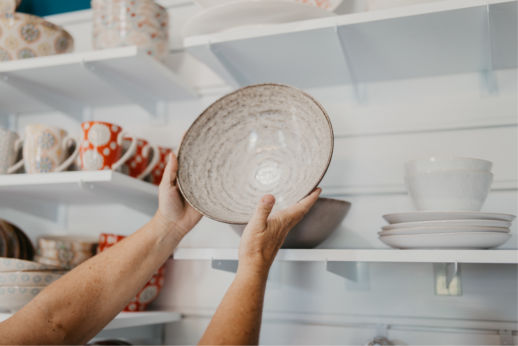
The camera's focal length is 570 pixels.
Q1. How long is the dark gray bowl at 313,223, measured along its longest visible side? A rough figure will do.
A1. 24 centimeters

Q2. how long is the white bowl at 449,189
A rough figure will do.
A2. 17 centimeters

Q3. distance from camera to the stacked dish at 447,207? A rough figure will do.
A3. 116 centimeters

